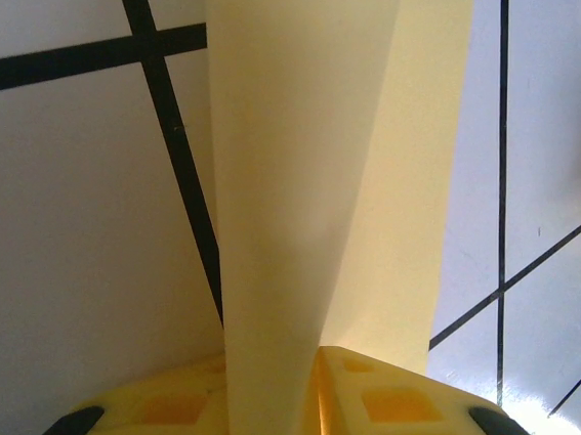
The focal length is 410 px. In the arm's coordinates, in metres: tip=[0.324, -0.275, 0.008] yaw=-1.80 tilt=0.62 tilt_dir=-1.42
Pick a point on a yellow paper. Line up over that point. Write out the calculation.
Yellow paper: pixel (305, 41)
Spot straight below the gripper: (281, 364)
Error right in the picture: about 0.002 m
Error up in the picture: about 0.069 m
Picture right, in the arm's axes = (cos(yaw), sin(yaw)) = (cos(-1.80), sin(-1.80)) = (-0.227, -0.974)
Picture up, in the arm's axes = (-sin(yaw), cos(yaw)) = (0.974, -0.227)
Move = error right * picture right + error up * picture up = 0.002 * (-0.227, -0.974) + 0.069 * (0.974, -0.227) = (0.067, -0.018) m
New position = tip + move = (0.324, -0.275) + (0.067, -0.018) = (0.391, -0.293) m
Distance to move = sqrt(0.067^2 + (-0.018)^2) = 0.069 m
Already lined up (within 0.02 m)? 0.069 >= 0.02, so no
